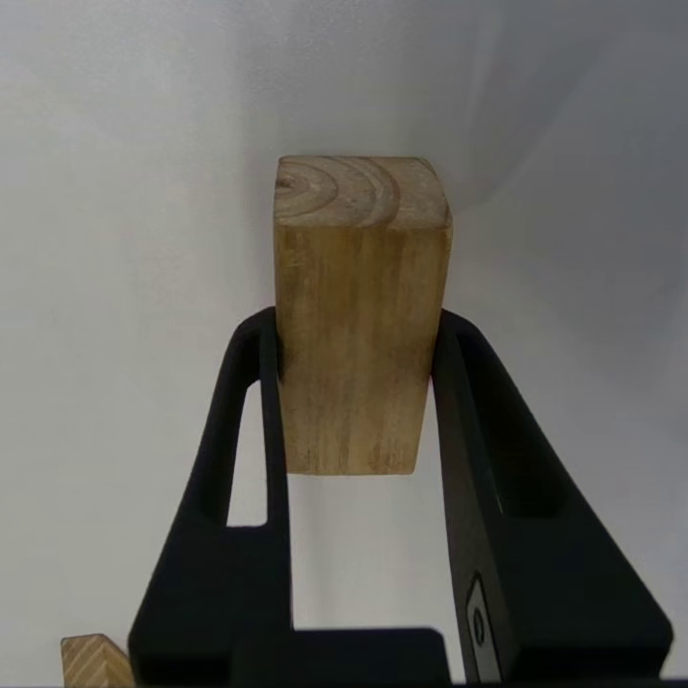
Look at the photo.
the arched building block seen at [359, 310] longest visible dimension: 6.4 cm
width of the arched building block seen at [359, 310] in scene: 2.8 cm
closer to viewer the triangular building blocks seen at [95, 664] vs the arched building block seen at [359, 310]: the arched building block
